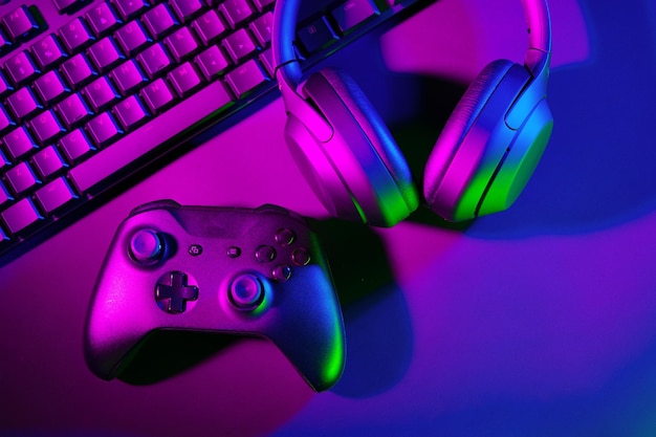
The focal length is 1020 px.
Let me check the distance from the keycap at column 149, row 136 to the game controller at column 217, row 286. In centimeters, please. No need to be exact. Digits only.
10
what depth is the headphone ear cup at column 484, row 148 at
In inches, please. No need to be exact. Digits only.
22
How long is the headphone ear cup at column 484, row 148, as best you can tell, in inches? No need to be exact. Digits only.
4
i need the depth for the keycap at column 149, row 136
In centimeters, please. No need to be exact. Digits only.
63
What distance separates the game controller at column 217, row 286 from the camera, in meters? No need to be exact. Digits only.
0.62
